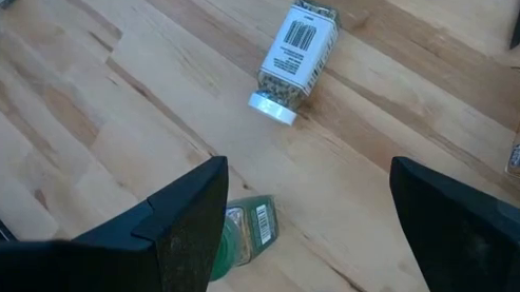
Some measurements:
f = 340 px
[request] where's the green-lidded jar at (250, 220) from the tool tip, lateral vertical and depth
(A) right: 3 cm; up: 11 cm; forward: 12 cm
(B) left: 3 cm; down: 11 cm; forward: 12 cm
(C) left: 3 cm; up: 11 cm; forward: 12 cm
(D) right: 3 cm; down: 11 cm; forward: 12 cm
[reply] B
[request] Suppose you drive the end effector forward by 26 cm. Would you still come up short of the white lid?
(A) No
(B) Yes
[reply] A
[request] Which way is the white lid from the fingertips, left or right, and how far?
(A) left: 3 cm
(B) right: 3 cm
[reply] A
[request] Distance from the end of the fingers to the spice jar at (302, 46), please.
(A) 8 cm
(B) 13 cm
(C) 5 cm
(D) 20 cm
[reply] D
